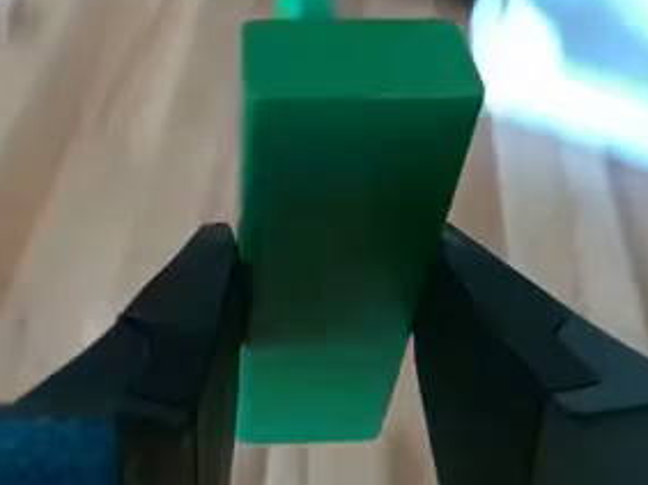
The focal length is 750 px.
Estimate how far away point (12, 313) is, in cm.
33.6
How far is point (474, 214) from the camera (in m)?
0.46
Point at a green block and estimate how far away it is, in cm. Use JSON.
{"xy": [361, 88], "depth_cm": 7.8}
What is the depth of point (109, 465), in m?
0.04
